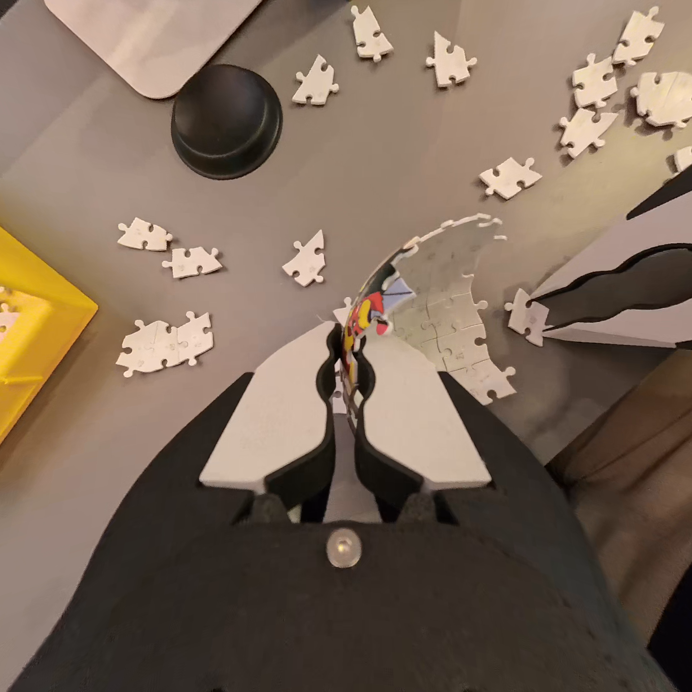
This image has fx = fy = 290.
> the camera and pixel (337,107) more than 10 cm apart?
yes
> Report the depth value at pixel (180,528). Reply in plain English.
Measured from the camera, pixel (180,528) is 5.5 cm away.
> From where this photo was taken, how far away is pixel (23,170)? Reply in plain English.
The depth of pixel (23,170) is 24.6 cm.
